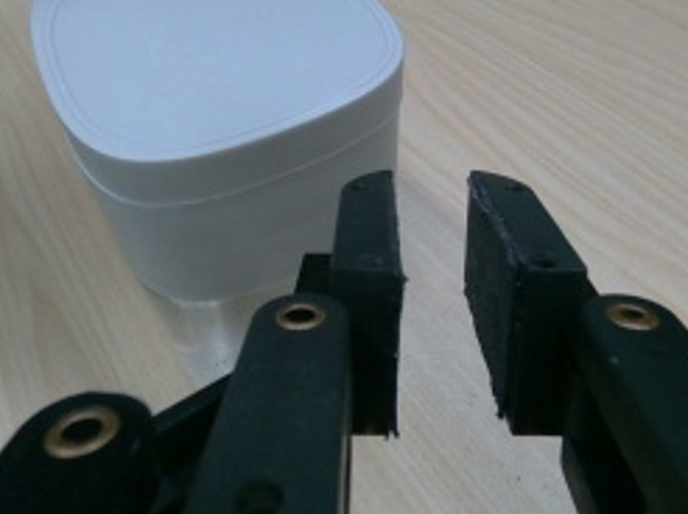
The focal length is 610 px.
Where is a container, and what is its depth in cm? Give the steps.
Position in the image: (222, 101)
Edges: (94, 191), (404, 41)
Span in pixels = sqrt((404 - 94)**2 + (191 - 41)**2) = 344 px
Real span ~ 7.1 cm
Depth = focal length * real span / span in pixels = 610 * 7.1 / 344 = 12.6 cm
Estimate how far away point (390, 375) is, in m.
0.077
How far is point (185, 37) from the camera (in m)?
0.133
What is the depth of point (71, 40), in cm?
13.2
